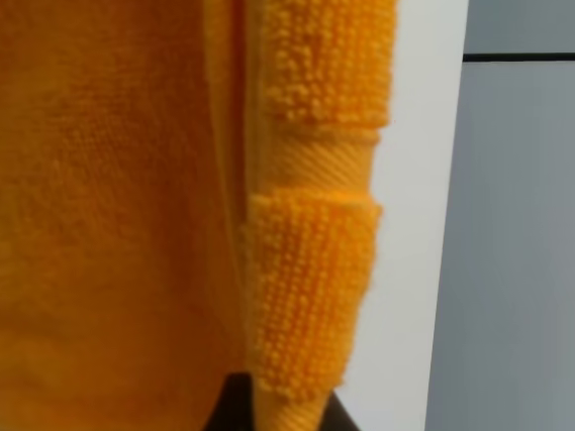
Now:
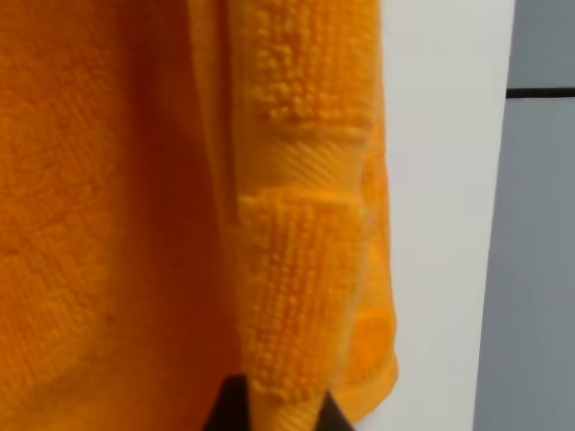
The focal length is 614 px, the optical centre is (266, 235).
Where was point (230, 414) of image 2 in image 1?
on the gripper
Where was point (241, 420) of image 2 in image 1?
on the gripper
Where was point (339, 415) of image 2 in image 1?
on the gripper
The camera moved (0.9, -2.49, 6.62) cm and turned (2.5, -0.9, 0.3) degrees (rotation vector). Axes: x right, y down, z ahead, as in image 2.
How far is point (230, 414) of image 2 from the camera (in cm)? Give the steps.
Match in image 1: it moves with the camera, so can't triangulate
Estimated depth ≈ 9.6 cm
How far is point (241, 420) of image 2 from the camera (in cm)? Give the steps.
Match in image 1: it moves with the camera, so can't triangulate
Estimated depth ≈ 9.2 cm
